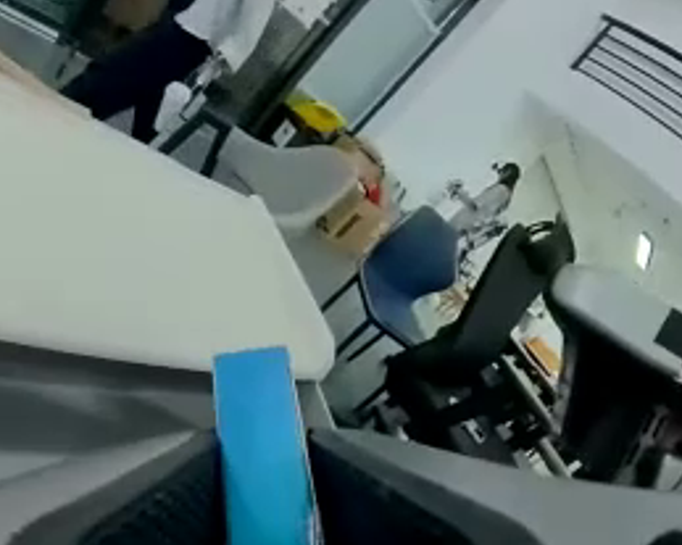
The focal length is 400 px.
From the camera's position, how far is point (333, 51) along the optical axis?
306.4 centimetres

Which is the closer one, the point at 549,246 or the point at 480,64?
the point at 549,246

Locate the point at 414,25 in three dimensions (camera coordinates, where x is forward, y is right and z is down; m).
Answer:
(3.211, 0.732, -2.193)

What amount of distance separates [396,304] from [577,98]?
3.505 metres

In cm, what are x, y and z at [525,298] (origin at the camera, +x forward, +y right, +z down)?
(142.0, 66.6, 10.0)

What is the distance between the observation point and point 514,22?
3.195 meters

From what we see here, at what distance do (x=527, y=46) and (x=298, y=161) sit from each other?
3630 mm

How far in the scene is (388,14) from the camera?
302.8cm

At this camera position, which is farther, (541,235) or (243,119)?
(243,119)

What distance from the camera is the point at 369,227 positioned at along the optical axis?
3.276m

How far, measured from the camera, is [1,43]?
146.1 cm

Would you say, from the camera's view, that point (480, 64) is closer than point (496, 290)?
No

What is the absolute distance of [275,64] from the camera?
2.885 meters

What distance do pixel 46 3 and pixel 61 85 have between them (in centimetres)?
79.2

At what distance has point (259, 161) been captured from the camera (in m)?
1.097

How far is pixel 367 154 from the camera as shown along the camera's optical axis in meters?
3.316

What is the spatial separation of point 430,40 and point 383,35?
1.782 ft

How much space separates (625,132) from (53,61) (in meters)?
4.696

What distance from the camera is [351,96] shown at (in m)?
3.478

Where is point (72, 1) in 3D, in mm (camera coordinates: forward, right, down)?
(1847, -1679, -1769)

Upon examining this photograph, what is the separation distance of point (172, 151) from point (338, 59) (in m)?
2.619
